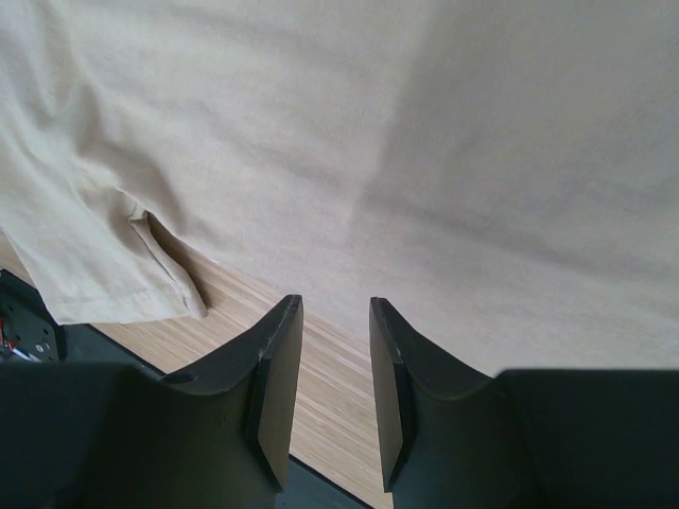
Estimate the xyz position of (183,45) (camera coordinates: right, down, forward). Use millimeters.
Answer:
(-68, -90, 178)

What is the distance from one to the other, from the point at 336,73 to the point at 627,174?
106 millimetres

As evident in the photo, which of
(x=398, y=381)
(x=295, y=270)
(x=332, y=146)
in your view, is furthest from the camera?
(x=295, y=270)

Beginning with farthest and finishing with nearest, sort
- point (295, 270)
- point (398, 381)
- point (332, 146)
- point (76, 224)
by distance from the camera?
point (76, 224)
point (295, 270)
point (332, 146)
point (398, 381)

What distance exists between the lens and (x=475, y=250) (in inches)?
6.62

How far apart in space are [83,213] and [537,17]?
0.260 metres

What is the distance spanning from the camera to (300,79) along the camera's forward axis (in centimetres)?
16.3

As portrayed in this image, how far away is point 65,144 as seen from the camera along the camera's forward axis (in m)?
0.236

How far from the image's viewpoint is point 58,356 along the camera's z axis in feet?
1.193

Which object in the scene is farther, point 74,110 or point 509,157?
point 74,110

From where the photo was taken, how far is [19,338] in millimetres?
380

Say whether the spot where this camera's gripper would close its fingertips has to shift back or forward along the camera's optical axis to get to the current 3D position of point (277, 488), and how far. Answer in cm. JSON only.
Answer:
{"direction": "back", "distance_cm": 5.3}

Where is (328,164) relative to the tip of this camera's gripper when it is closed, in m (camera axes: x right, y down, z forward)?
(-0.003, -0.056, 0.027)

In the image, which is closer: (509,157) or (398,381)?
(398,381)

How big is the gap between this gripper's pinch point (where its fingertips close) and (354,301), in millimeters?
59

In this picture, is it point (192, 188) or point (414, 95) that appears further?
point (192, 188)

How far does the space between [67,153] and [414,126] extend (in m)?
0.204

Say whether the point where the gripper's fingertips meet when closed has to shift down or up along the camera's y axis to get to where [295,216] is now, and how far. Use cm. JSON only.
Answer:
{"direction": "up", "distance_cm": 3.6}

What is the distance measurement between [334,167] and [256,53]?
0.055 metres

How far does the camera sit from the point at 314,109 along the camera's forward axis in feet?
0.549

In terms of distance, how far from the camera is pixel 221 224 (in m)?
0.220

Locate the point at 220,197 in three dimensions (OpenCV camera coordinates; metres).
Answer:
(-0.062, -0.029, 0.211)

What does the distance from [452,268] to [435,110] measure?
2.58 inches

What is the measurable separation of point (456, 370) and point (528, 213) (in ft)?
0.306

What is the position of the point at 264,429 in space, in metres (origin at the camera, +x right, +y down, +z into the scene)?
(-0.014, 0.033, 0.077)

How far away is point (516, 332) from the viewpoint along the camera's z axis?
179 mm

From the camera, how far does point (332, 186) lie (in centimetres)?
18.1
